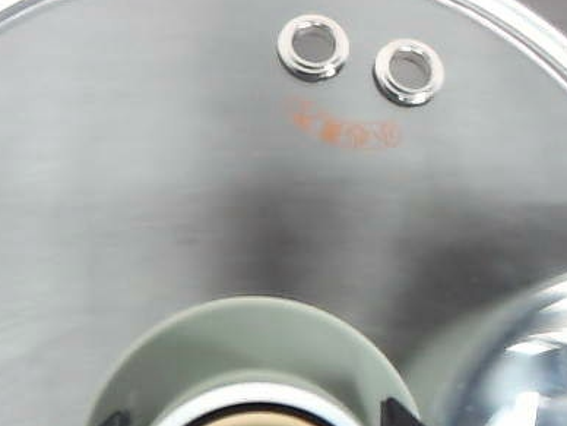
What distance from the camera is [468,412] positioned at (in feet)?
1.052

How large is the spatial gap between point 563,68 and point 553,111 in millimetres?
371

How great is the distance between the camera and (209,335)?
4.35 inches

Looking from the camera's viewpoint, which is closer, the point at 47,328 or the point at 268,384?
the point at 268,384

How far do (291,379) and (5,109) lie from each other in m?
0.478

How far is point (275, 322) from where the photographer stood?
0.369 feet

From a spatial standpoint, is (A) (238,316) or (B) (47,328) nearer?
(A) (238,316)

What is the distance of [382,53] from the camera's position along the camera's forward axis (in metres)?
0.537

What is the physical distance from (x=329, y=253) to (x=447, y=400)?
0.612 ft

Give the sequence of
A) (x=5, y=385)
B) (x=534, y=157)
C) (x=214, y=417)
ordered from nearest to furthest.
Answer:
(x=214, y=417)
(x=5, y=385)
(x=534, y=157)

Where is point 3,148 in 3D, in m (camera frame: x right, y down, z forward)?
(-0.208, -0.048, 0.495)

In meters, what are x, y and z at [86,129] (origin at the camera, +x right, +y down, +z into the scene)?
(-0.148, -0.063, 0.504)

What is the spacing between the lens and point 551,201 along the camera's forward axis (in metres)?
0.499

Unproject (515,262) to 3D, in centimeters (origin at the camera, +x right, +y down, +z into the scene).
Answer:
(16.6, 3.6, 48.1)

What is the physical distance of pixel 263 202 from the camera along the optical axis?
1.607ft

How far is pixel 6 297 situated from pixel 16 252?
0.109 ft

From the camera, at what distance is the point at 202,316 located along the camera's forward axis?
11.6cm

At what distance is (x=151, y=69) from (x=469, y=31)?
0.254 meters

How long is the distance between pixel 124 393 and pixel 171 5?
48.3 cm

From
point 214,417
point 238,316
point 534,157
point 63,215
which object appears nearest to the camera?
point 214,417

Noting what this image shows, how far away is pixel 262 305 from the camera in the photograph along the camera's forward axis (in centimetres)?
11.7

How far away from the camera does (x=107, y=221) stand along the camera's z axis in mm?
479

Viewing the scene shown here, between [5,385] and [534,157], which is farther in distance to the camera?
[534,157]
